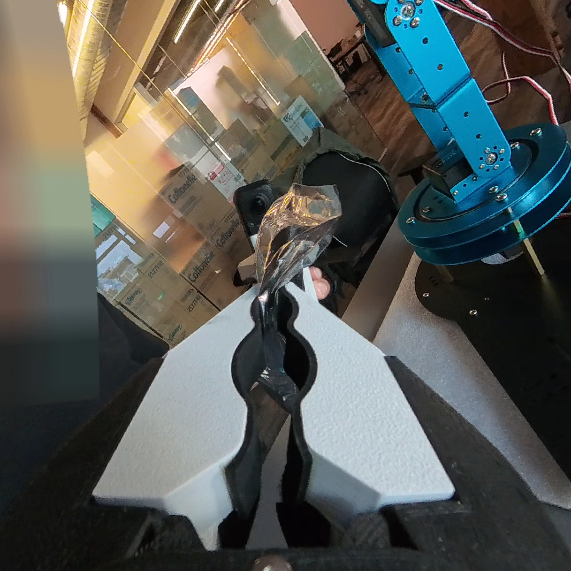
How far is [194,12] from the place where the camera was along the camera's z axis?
355.5 centimetres

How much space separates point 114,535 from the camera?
0.055 metres

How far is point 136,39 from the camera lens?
422.6 cm

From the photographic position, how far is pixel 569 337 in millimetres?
230

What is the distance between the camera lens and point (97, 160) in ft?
7.661

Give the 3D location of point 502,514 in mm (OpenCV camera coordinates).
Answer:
(35, 38, 59)

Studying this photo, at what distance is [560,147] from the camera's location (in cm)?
25.3

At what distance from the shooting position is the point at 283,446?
1.112 feet

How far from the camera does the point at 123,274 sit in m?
2.321

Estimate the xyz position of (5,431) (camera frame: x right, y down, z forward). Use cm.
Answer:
(-22.4, 11.8, 28.7)

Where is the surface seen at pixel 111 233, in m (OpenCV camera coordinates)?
(-1.066, -0.298, 2.318)

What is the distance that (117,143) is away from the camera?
2427 mm

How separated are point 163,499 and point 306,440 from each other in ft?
0.090
